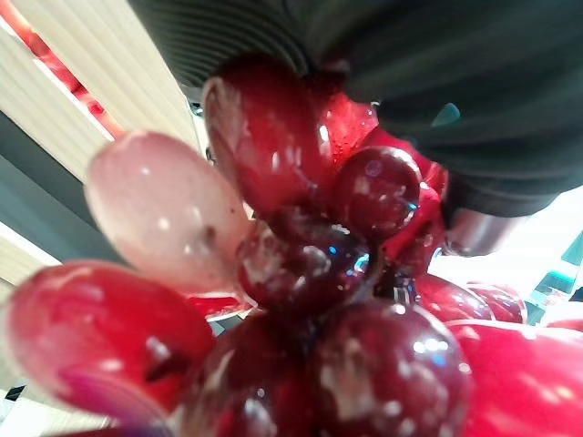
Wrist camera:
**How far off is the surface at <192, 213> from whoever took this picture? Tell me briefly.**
Roughly 3.1 in from the viewpoint.

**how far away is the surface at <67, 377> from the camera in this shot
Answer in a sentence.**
That's 2.4 in.

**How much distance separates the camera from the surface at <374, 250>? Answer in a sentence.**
It's 3.4 in away.

